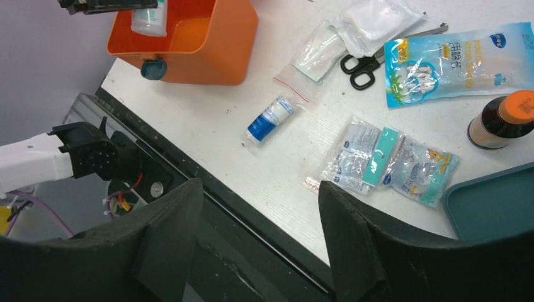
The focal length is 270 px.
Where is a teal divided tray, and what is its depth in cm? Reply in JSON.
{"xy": [488, 202], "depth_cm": 31.4}
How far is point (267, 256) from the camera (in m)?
0.410
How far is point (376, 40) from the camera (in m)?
0.382
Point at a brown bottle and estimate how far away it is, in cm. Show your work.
Position in the image: (503, 123)
Edge pixels: (493, 100), (514, 139)
Size in the image = √((514 − 493)² + (139 − 100)²) = 44 px
Real size ≈ 4.4 cm
Depth = focal length × real size / size in the image = 270 × 4.4 / 44 = 27.0 cm
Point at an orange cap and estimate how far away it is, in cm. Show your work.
Position in the image: (516, 107)
Edge pixels: (516, 91), (516, 124)
Size in the image = 124 − 91 = 33 px
Real size ≈ 3.0 cm
Depth = focal length × real size / size in the image = 270 × 3.0 / 33 = 24.5 cm
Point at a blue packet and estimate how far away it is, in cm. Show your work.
Position in the image: (477, 62)
Edge pixels: (456, 33), (463, 94)
Size in the image = √((463 − 456)² + (94 − 33)²) = 61 px
Real size ≈ 7.7 cm
Depth = focal length × real size / size in the image = 270 × 7.7 / 61 = 34.1 cm
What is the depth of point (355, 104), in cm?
40.1
